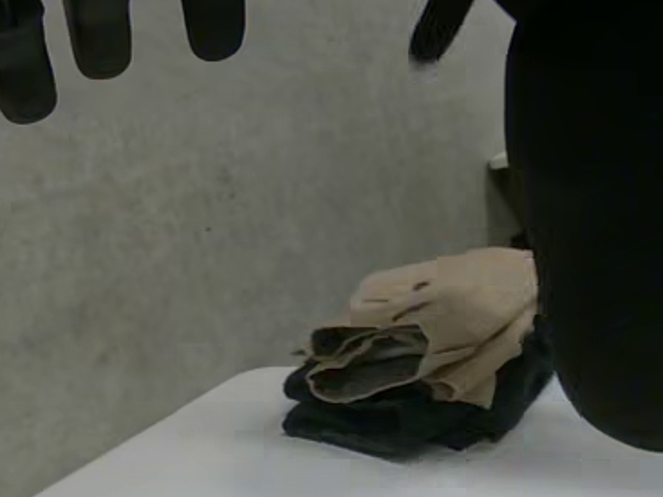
Please report the distance between the lens and point (x=315, y=315). [mm] Tell me briefly.
Maybe 1168 millimeters.
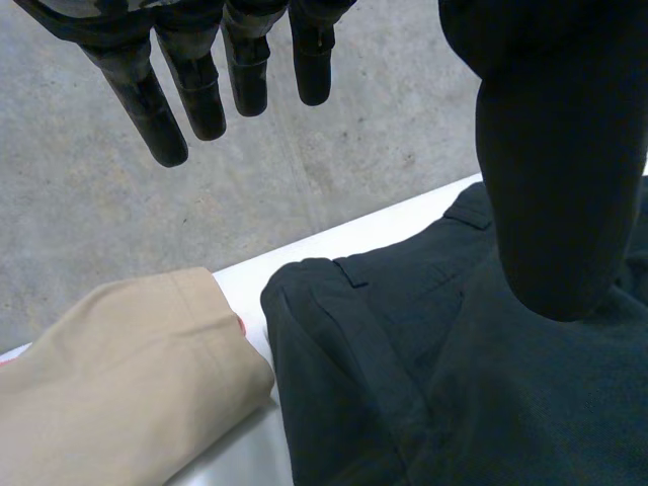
Please report the distance between the lens and point (x=22, y=361). [mm] Tell me briefly.
Maybe 280 millimeters.
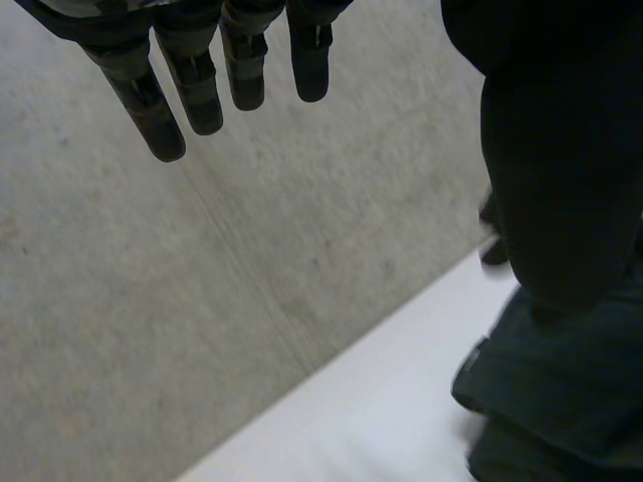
Please report the distance between the lens and point (x=31, y=117). [mm] Tell me briefly.
Maybe 541 millimeters.
